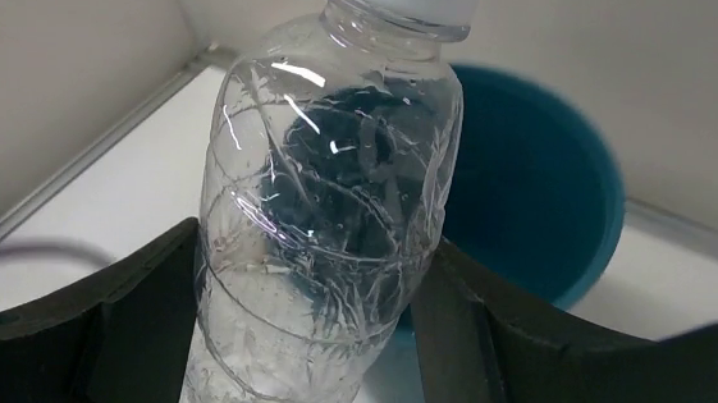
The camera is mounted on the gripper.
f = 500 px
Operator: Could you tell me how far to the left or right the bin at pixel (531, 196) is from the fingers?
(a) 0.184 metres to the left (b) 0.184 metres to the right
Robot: b
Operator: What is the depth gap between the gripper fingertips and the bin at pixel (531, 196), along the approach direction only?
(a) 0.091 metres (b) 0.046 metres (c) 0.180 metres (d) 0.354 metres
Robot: c
